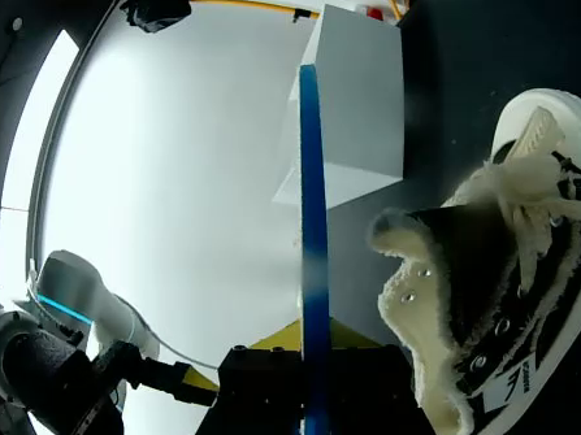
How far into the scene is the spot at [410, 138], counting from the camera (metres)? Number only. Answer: 0.33
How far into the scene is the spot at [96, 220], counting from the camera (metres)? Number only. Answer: 1.47
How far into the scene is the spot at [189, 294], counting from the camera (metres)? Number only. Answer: 1.53
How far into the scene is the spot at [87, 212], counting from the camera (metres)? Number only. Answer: 1.47
